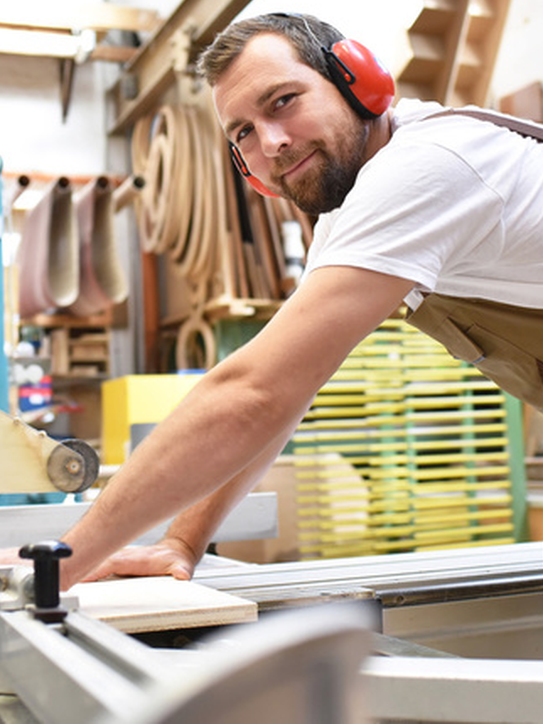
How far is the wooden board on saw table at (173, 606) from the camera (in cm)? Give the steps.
Edge pixels: (82, 613), (249, 600)
Physical size ~ 17.3 cm
Size in pixels = sqrt((249 - 82)**2 + (613 - 600)**2) = 168 px
Focal length ~ 970 px
Depth = focal length * physical size / size in pixels = 970 * 17.3 / 168 = 99.9 cm
